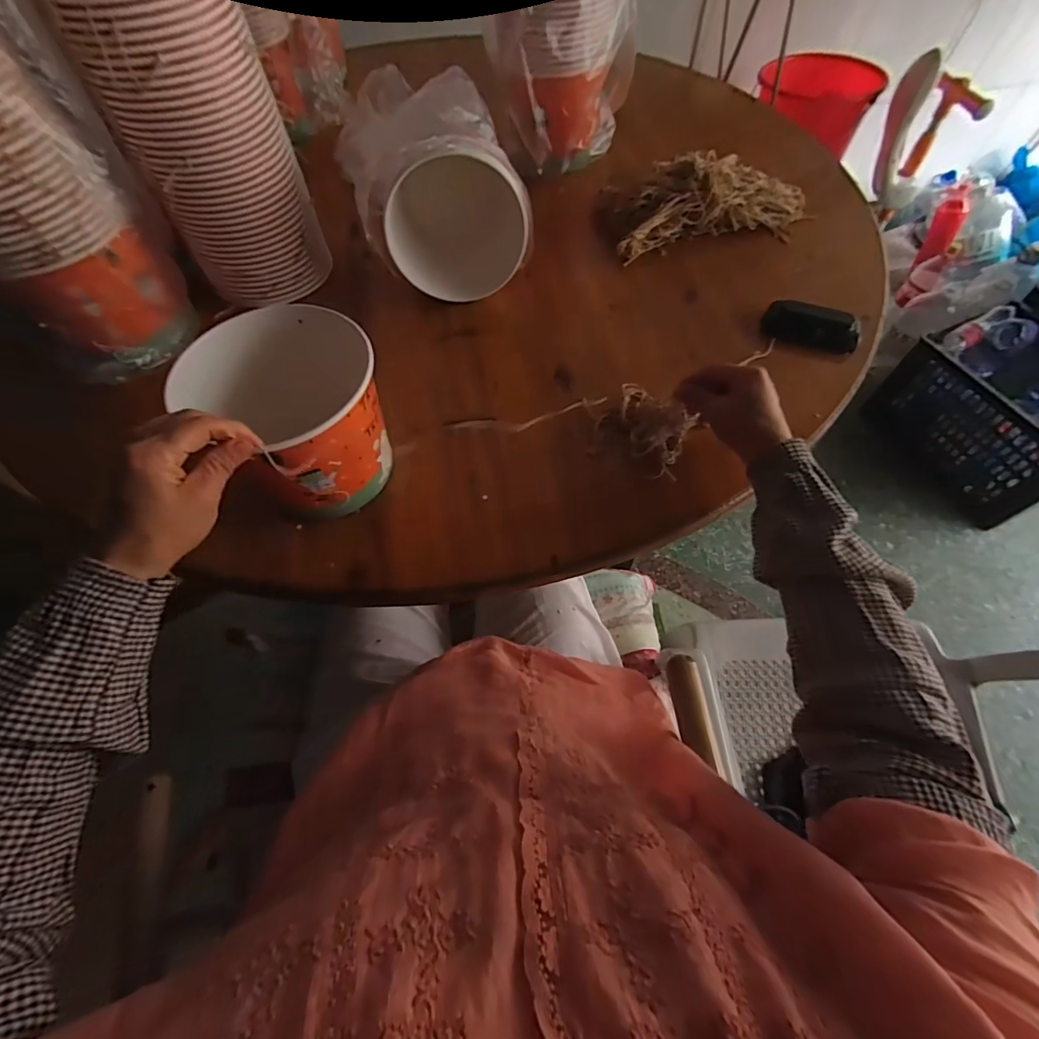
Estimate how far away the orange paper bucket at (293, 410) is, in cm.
43.7
